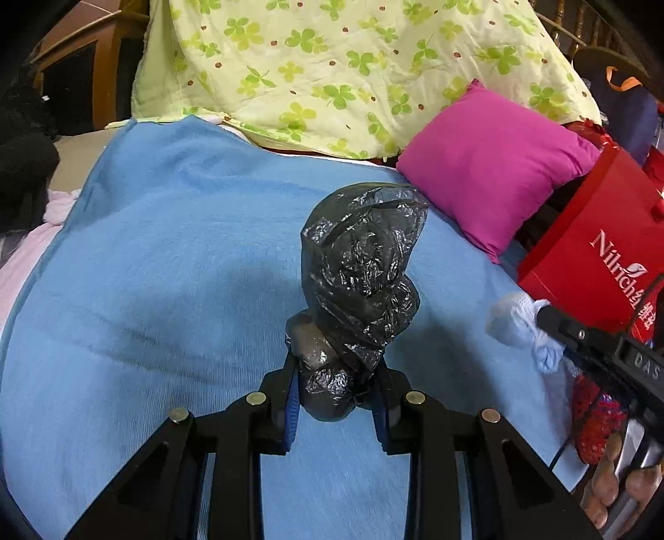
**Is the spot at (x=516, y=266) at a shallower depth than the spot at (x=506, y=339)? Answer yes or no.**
No.

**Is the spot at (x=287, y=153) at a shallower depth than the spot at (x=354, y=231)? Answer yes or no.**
No.

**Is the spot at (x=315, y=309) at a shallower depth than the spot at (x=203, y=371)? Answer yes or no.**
Yes.

